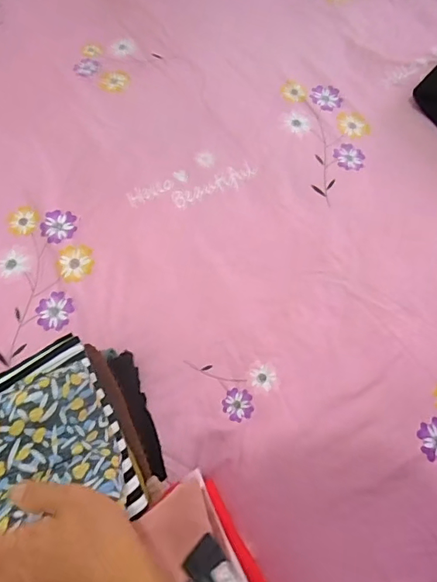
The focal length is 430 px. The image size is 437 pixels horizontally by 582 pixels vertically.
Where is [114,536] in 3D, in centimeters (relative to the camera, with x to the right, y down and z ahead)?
(-7.6, 17.1, 36.0)

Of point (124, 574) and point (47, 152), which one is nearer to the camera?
point (124, 574)

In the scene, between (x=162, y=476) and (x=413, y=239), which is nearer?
(x=162, y=476)

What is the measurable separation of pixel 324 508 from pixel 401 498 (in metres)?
0.10

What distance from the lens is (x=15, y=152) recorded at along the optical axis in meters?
0.88

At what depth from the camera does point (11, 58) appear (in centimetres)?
96.4

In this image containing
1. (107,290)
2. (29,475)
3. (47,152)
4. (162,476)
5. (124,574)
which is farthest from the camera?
(47,152)

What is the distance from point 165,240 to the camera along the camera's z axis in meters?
0.78

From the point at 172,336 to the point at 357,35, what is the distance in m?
0.78

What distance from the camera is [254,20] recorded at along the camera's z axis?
909 millimetres

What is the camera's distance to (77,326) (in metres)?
0.74

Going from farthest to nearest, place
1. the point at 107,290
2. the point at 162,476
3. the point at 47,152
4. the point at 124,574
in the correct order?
1. the point at 47,152
2. the point at 107,290
3. the point at 162,476
4. the point at 124,574

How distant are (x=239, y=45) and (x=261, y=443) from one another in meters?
0.81

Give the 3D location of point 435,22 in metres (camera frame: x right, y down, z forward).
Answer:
(0.506, -0.629, 0.901)

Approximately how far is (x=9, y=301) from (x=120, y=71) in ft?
1.74

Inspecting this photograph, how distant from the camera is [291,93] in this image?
856 millimetres

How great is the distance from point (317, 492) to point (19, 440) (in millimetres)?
403

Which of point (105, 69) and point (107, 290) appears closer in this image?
point (107, 290)

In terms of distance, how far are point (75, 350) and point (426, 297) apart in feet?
1.80

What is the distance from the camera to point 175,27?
2.996ft

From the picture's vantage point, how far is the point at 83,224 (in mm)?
800

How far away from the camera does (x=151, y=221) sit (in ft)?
2.60

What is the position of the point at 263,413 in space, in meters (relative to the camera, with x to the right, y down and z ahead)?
(0.066, 0.167, 0.692)
